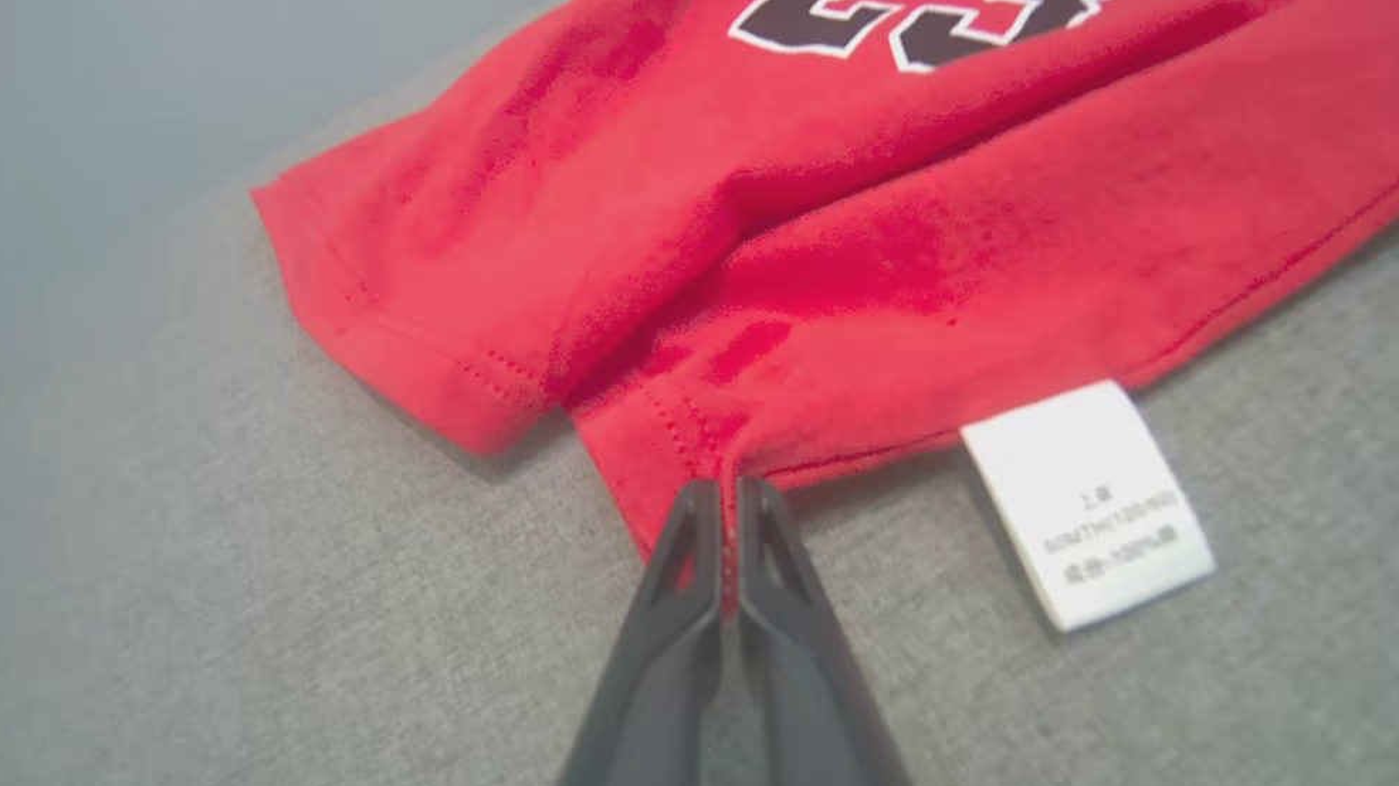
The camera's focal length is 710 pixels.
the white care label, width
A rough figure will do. 25 mm
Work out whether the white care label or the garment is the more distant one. the garment
